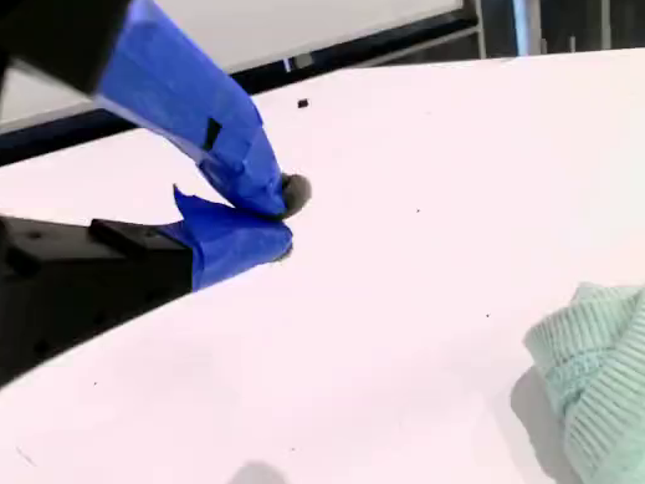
**Question:** Which one is deeper in the image, the spot at pixel (290, 422) or the spot at pixel (5, 438)?
**Answer:** The spot at pixel (5, 438)

**Question:** Is the spot at pixel (400, 432) further away from the camera than the spot at pixel (170, 366)? Return a boolean.
**Answer:** False

**Question:** Depth estimate for the spot at pixel (45, 460), please. A rough figure will do.
**Answer:** Around 6 inches

**Question:** Estimate the camera's range to the spot at pixel (370, 341). A rough figure will do.
**Answer:** Around 7 inches

**Question:** Compute the depth of the spot at pixel (614, 276) in camera coordinates. A rough figure will do.
**Answer:** Around 7 inches

**Question:** Estimate the true distance between the spot at pixel (45, 460) and the spot at pixel (400, 432). A rough figure will do.
**Answer:** Around 4 inches

